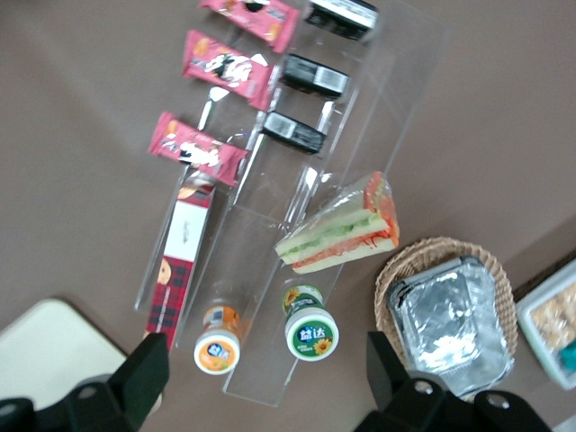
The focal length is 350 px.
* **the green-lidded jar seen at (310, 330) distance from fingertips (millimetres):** 215
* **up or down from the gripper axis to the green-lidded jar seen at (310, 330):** down
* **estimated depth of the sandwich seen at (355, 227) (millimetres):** 324
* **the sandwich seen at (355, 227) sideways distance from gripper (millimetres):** 68 right
